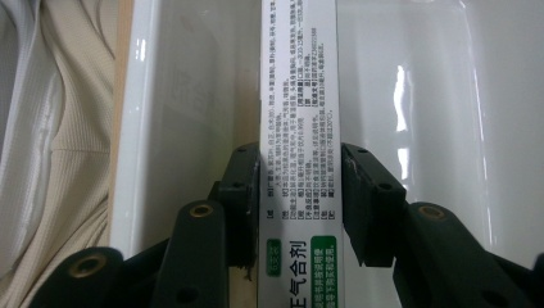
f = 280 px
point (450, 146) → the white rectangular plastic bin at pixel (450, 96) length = 3.4 cm
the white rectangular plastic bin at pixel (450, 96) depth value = 18.9 cm
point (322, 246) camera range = 8.6 cm
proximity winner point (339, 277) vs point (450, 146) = Point (339, 277)
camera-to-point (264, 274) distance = 8.6 cm
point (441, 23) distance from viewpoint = 19.6 cm
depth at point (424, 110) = 19.0 cm
